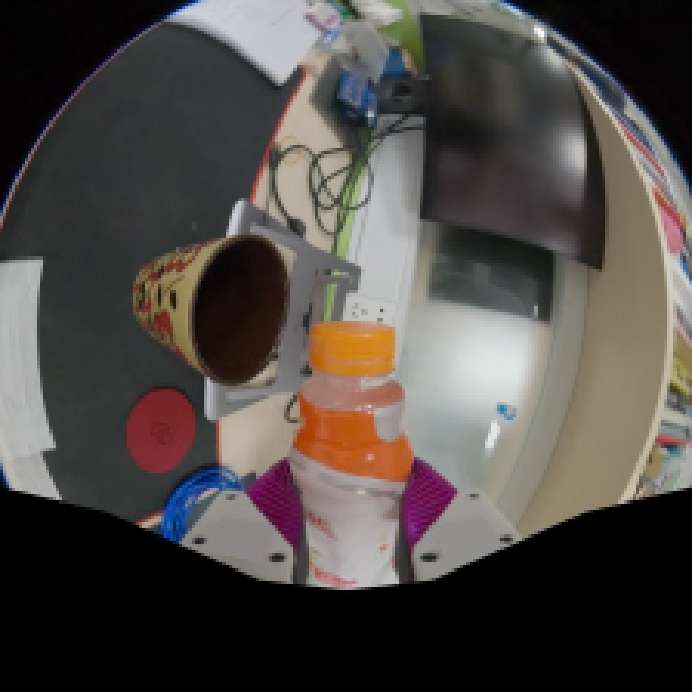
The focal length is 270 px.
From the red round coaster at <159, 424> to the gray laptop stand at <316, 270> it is 25.6 cm.
